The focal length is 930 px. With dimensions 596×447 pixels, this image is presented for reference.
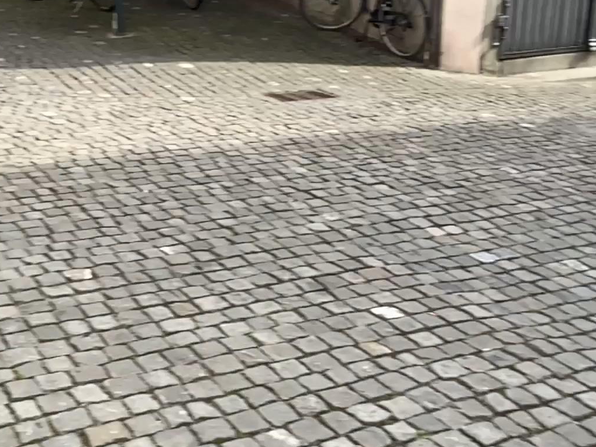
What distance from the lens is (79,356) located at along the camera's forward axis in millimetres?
2908

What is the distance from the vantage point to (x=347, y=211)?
178 inches

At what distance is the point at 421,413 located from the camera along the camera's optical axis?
107 inches

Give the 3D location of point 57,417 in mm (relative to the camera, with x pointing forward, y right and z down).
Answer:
(2551, -666, 539)

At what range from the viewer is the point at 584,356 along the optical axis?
3.18 m

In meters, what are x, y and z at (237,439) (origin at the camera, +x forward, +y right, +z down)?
(2.51, -0.16, 0.58)

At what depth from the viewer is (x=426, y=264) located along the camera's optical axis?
3920mm

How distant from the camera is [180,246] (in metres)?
3.92

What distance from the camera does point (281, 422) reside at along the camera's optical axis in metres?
2.61

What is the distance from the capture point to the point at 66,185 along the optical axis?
4604 mm

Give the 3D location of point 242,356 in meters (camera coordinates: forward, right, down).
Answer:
(2.99, -0.18, 0.43)

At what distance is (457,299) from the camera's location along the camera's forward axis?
141 inches
